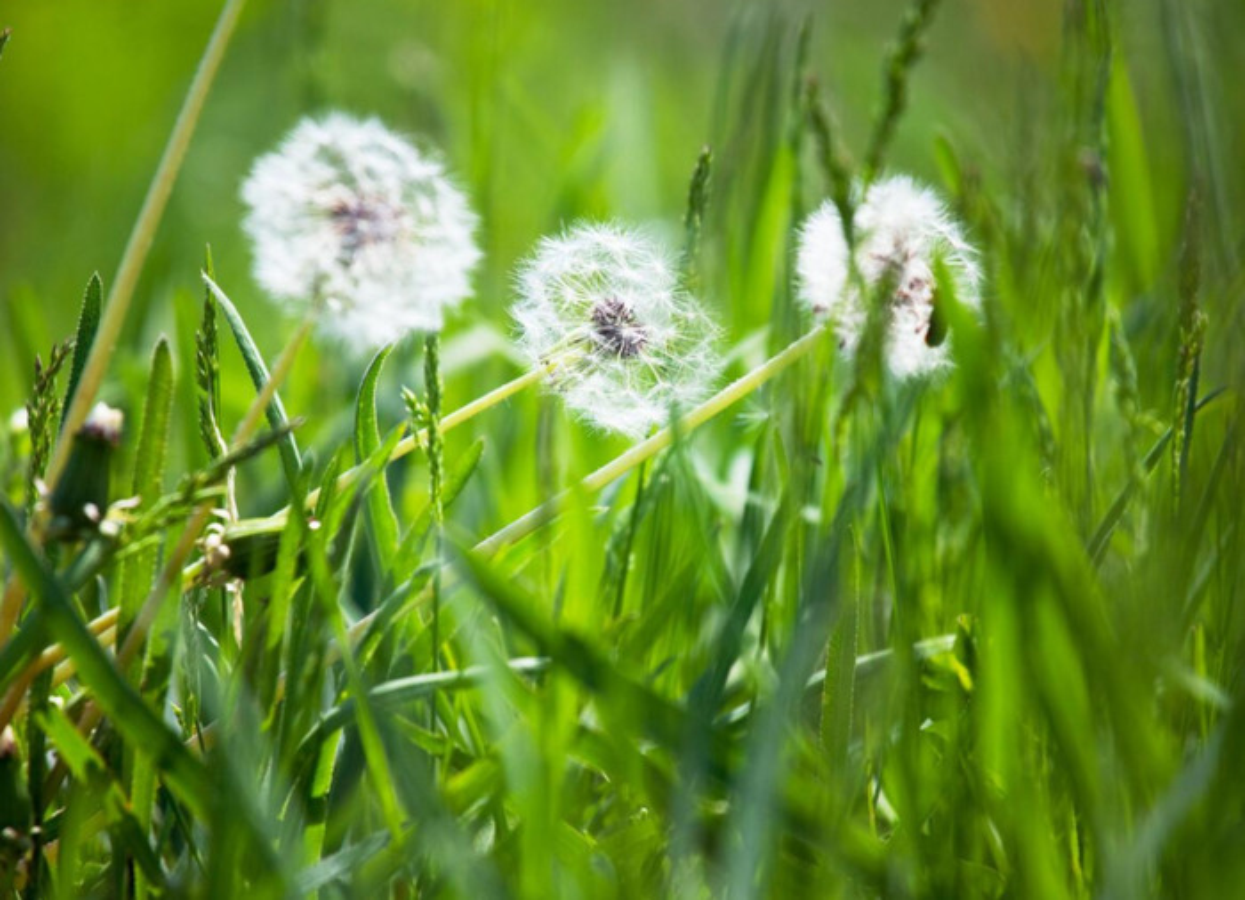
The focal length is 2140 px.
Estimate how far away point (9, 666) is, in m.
0.334
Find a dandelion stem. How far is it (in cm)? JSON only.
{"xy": [600, 475], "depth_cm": 36.3}
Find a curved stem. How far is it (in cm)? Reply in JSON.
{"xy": [449, 424], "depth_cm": 36.2}
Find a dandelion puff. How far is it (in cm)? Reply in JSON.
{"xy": [360, 232], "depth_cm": 41.5}
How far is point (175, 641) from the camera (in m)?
0.347
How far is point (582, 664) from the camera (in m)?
0.312
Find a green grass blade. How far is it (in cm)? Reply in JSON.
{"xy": [260, 379], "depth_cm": 38.4}
